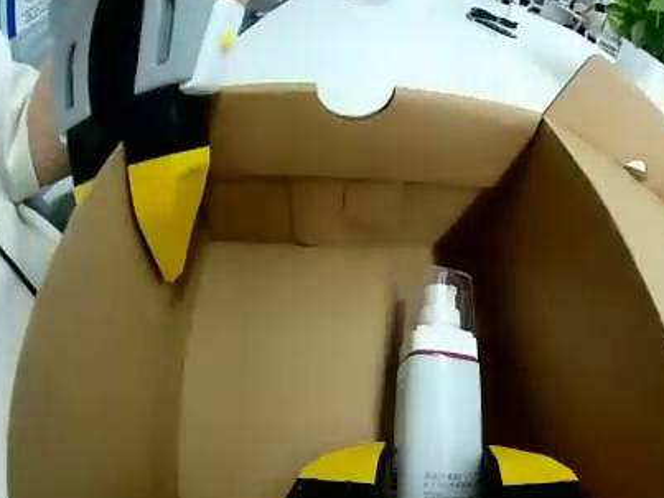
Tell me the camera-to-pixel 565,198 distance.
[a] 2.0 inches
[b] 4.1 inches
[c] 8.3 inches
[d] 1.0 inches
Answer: [b]
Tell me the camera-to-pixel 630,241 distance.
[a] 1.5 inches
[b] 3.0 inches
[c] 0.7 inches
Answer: [b]
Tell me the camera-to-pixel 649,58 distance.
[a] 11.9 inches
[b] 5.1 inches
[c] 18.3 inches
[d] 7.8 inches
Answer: [a]
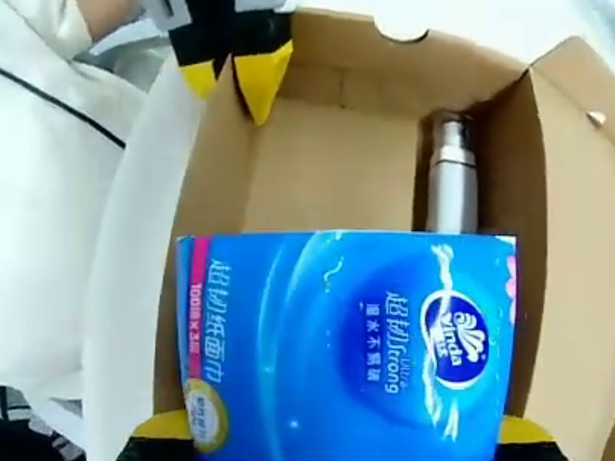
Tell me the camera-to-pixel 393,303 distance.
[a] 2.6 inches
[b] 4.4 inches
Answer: [a]
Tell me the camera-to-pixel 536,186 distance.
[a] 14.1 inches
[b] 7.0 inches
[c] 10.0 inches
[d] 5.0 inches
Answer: [d]
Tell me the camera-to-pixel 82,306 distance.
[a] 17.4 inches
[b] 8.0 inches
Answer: [b]
